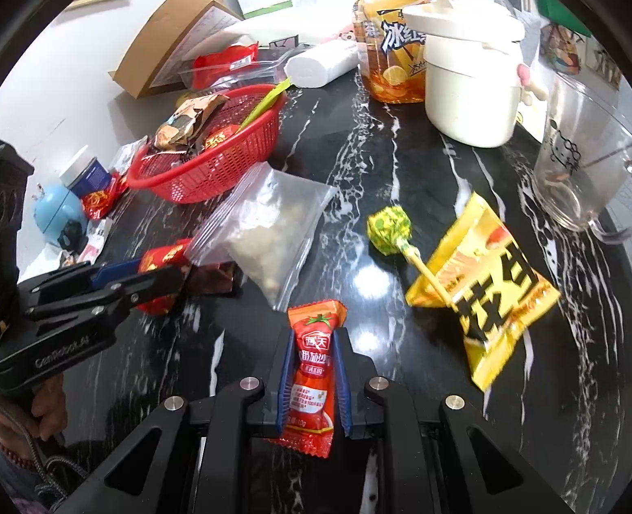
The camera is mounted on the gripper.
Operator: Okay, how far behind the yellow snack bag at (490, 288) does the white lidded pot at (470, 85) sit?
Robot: 4.3cm
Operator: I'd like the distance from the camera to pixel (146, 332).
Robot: 15.4cm
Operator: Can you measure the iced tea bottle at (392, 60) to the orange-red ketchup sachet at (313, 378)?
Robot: 30.5cm
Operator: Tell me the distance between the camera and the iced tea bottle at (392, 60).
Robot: 20.7cm
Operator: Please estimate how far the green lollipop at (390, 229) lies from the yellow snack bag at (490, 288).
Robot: 6.2cm
